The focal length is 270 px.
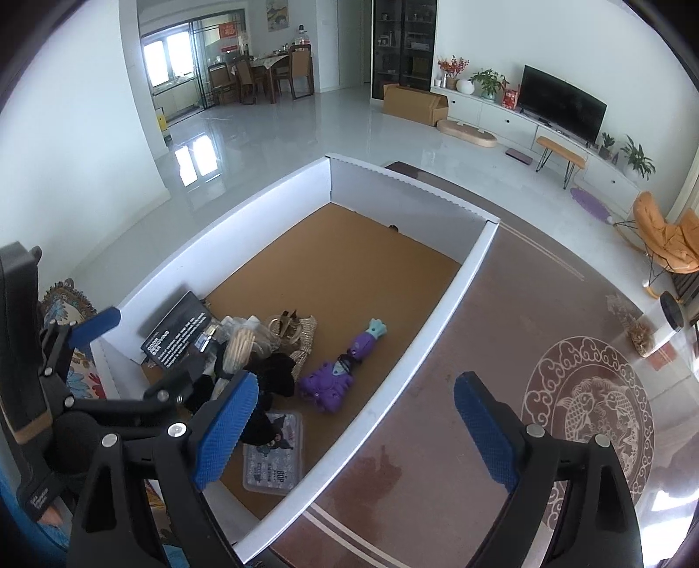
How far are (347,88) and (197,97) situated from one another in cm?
272.1

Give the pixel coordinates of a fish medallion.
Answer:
[589,415]

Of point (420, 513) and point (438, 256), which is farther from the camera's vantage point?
point (438, 256)

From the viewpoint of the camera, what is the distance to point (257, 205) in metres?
0.376

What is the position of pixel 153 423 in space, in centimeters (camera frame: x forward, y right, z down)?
(10.2, -10.6, 6.6)

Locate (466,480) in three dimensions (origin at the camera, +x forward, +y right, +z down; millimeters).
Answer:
(236, 128, 206)

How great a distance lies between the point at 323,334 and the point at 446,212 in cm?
24.9

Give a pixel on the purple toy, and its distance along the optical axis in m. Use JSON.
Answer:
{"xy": [336, 375], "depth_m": 0.299}

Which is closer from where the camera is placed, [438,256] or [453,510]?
[453,510]

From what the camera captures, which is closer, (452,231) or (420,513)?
(420,513)

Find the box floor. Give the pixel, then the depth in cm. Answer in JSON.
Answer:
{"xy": [349, 262], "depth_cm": 41.6}

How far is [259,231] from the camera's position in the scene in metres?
0.409

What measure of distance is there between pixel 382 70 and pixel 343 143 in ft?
5.449

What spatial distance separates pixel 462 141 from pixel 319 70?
2586 mm

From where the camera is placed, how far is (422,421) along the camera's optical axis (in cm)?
28.2

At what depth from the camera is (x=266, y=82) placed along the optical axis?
118.94 inches

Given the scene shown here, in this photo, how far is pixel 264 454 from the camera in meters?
0.254

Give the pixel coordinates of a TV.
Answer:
(563, 105)

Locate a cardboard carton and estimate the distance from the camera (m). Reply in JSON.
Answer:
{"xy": [415, 102], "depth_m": 2.184}

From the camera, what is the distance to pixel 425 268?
16.03 inches

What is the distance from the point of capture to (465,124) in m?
2.283

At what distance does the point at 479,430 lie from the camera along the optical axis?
80 millimetres
